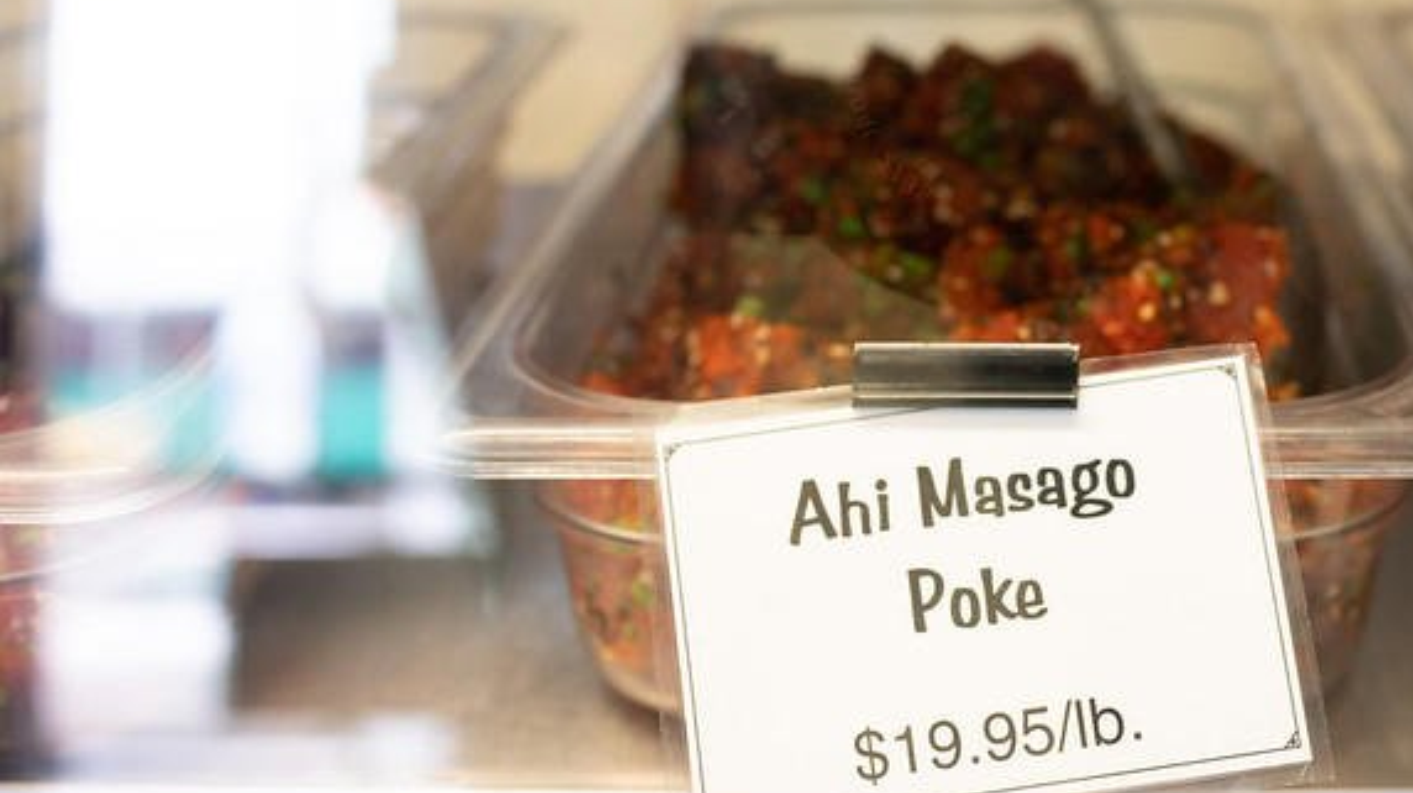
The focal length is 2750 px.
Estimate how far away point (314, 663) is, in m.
0.477
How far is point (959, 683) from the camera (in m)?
0.392
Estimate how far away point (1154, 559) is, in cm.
39.8
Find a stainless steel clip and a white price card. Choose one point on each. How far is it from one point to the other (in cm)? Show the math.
Stainless steel clip: pixel (964, 374), depth ≈ 39.8 cm
White price card: pixel (981, 604), depth ≈ 39.4 cm
Difference across the image ≈ 3.3 cm
Depth difference = 39.8 - 39.4 = 0.4 cm
Distance = sqrt(difference across the image^2 + depth difference^2) = sqrt(3.3^2 + 0.4^2) = 3.3 cm
